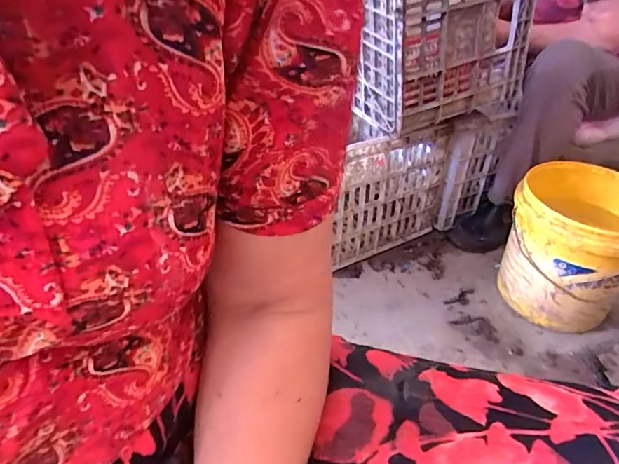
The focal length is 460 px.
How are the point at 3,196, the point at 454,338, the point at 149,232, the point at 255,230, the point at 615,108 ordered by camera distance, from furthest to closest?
the point at 615,108 → the point at 454,338 → the point at 255,230 → the point at 149,232 → the point at 3,196

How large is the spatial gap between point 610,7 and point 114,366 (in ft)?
4.060

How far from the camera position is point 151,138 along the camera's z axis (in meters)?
0.182

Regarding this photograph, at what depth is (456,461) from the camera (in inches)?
9.70

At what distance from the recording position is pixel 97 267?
0.184 meters

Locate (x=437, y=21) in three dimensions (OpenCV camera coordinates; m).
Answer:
(0.223, -0.367, 0.786)

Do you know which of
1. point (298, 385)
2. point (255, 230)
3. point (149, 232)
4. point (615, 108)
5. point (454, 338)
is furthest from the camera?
point (615, 108)

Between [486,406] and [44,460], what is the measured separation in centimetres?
22.6

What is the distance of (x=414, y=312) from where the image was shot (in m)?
0.958

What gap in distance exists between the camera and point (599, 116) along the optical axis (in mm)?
1090

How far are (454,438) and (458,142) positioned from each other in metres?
0.889

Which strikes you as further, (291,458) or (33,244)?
(291,458)

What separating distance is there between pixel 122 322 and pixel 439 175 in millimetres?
989

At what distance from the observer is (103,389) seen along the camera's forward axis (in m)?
0.243

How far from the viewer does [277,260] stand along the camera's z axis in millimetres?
272

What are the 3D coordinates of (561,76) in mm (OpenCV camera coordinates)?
(539, -332, 942)

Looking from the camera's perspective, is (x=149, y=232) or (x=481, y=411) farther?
(x=481, y=411)

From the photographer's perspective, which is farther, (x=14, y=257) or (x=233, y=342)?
(x=233, y=342)

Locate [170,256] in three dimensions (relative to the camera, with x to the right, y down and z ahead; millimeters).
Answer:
(-59, 11, 203)

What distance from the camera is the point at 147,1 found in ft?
0.546

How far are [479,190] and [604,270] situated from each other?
450mm

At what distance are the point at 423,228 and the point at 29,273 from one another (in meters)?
1.070

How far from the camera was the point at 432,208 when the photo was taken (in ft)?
3.780
